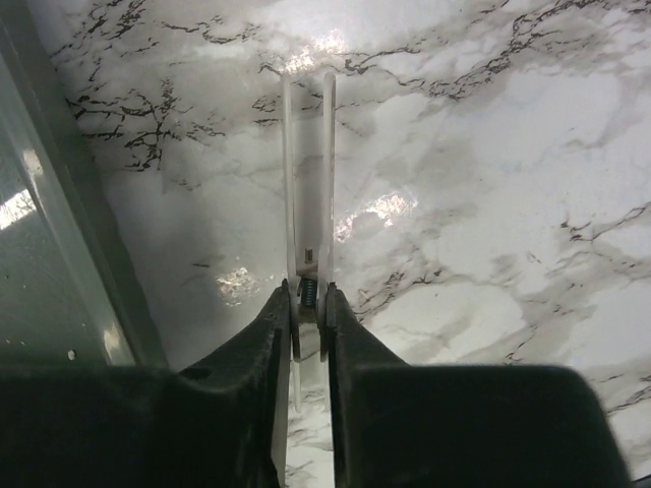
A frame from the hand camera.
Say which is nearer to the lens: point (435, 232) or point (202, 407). Point (202, 407) sits closer.
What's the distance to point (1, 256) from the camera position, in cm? Close to 16.4 centimeters.
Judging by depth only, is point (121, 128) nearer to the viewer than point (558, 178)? Yes.
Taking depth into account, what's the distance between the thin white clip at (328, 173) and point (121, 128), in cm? Somewhere around 8.4 centimeters.
